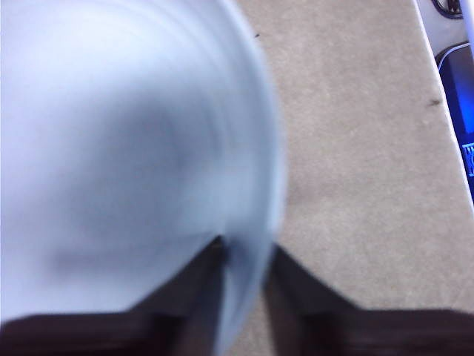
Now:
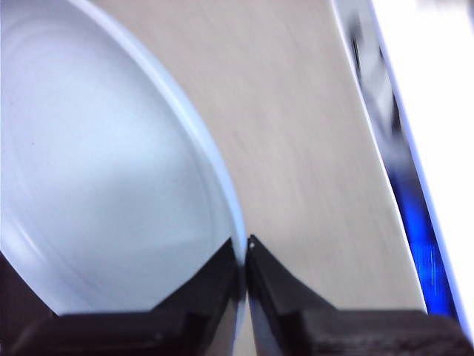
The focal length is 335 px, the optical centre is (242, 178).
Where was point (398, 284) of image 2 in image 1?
[438, 168]
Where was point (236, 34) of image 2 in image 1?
out of view
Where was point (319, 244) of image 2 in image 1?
[347, 134]
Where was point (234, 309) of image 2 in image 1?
on the gripper
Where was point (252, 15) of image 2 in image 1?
out of view
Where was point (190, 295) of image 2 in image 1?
on the gripper
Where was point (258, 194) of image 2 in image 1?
[275, 87]
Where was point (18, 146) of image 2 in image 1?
out of view
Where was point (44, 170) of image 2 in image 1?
[6, 79]
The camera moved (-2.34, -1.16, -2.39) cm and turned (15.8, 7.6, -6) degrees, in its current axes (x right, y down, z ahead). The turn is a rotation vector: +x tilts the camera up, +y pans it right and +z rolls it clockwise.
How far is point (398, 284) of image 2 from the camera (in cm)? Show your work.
In image 1: (438, 168)
Lens distortion: small
Without the rotation = (438, 168) rotated by (-15.8, -7.6, 6) degrees = (383, 278)
Shift in x = 383 − 398 = -15 px
Pixels from centre = 383 − 242 = 141 px
Depth = (focal length × move right − pixels from centre × move ahead) ÷ shift = (335 × (-2.34) − 141 × (-2.39)) ÷ (-15) = (-783.9 − (-336.99)) ÷ (-15) = -446.91 ÷ (-15) = 29.8 cm
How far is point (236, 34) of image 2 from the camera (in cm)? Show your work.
In image 1: out of view, so can't triangulate
Estimated depth ≈ 39.1 cm
